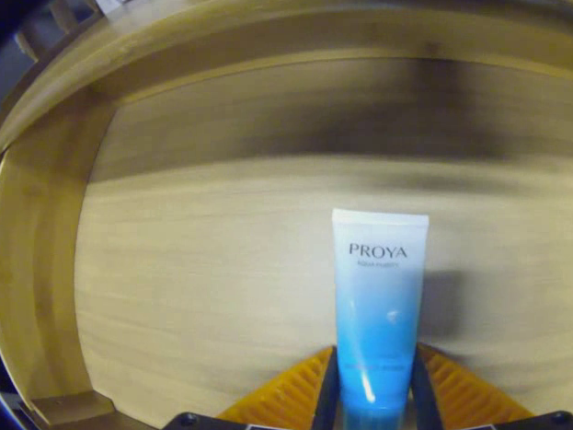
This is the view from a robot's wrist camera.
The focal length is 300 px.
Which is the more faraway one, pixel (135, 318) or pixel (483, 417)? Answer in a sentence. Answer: Out of pixel (135, 318) and pixel (483, 417), the one further from the camera is pixel (135, 318).
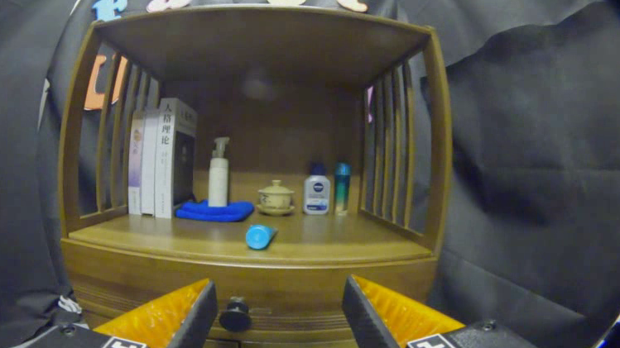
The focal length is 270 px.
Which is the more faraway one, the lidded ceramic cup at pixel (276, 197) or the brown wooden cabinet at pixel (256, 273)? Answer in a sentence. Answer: Out of the lidded ceramic cup at pixel (276, 197) and the brown wooden cabinet at pixel (256, 273), the one further from the camera is the lidded ceramic cup.
